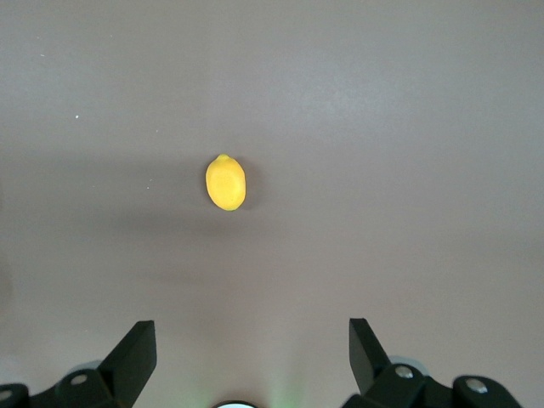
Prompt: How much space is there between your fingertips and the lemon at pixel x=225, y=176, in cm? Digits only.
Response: 36.8

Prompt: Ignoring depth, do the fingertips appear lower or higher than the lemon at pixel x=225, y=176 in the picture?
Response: lower

